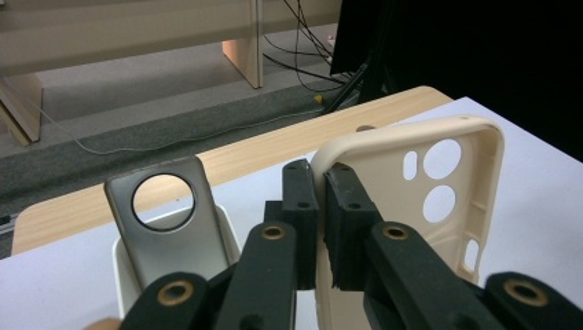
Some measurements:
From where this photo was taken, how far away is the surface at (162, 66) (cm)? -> Depth: 199.7cm.
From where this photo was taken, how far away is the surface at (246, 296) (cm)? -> Depth: 5.3cm.
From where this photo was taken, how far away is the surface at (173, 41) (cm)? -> Depth: 145.4cm.
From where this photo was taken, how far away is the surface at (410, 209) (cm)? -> Depth: 16.8cm.
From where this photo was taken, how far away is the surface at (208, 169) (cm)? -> Depth: 46.9cm.
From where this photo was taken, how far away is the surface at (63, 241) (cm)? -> Depth: 35.1cm.
